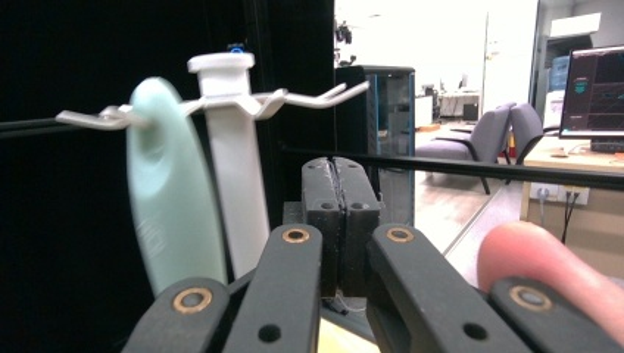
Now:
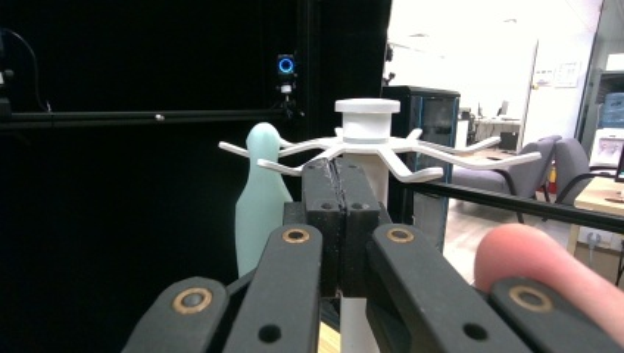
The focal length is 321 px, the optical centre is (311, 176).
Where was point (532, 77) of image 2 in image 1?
[485, 48]
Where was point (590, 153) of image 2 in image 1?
[543, 116]
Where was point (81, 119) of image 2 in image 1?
[20, 129]
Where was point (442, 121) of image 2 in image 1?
[404, 99]
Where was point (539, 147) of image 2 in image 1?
[496, 115]
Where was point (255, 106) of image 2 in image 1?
hidden
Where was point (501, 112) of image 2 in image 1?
[461, 85]
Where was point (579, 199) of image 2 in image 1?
[527, 158]
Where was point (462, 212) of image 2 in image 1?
[432, 185]
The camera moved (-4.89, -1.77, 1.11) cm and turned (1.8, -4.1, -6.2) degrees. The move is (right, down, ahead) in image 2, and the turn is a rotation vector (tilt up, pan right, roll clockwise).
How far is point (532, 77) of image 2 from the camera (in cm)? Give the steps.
In image 1: (485, 48)
Lens distortion: small
With the camera's turn undone = (485, 48) rotated by (-1.8, 4.1, 6.2) degrees = (527, 75)
Disparity in x = 527 - 532 = -5 px, too small to triangulate
Depth ≈ 374.7 cm
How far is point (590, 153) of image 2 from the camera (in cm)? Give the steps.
In image 1: (543, 116)
Lens distortion: small
With the camera's turn undone = (543, 116) rotated by (-1.8, 4.1, 6.2) degrees = (584, 151)
Disparity in x = 584 - 590 = -6 px, too small to triangulate
Depth ≈ 351.4 cm
